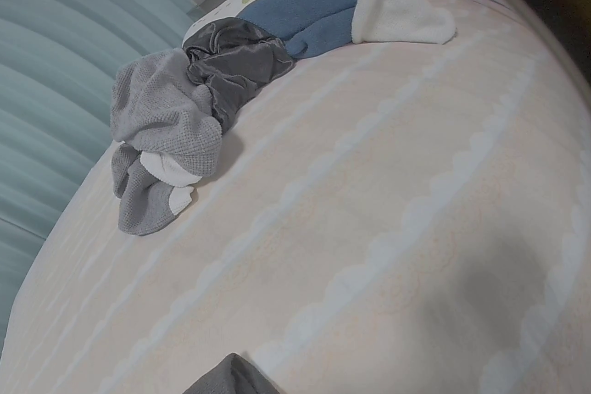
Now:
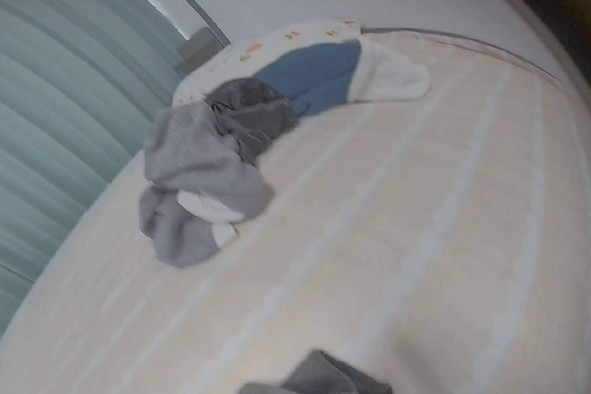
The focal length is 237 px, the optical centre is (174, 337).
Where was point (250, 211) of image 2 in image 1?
[206, 171]
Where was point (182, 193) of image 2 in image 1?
[144, 154]
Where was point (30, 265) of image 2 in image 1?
[42, 222]
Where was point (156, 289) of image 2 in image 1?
[120, 258]
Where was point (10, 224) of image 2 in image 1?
[20, 183]
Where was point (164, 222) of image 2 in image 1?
[128, 185]
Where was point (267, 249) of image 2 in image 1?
[216, 217]
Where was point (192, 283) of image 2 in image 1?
[146, 254]
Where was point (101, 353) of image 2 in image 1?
[74, 319]
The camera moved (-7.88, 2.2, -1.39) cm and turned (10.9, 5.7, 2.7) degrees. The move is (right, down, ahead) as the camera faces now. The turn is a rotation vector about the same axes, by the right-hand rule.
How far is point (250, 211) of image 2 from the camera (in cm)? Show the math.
Same point in image 1: (206, 171)
Lens distortion: too large to triangulate
Depth by eye ≈ 22.9 cm
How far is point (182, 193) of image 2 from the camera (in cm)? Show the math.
Same point in image 1: (144, 154)
Lens distortion: too large to triangulate
Depth by eye ≈ 27.5 cm
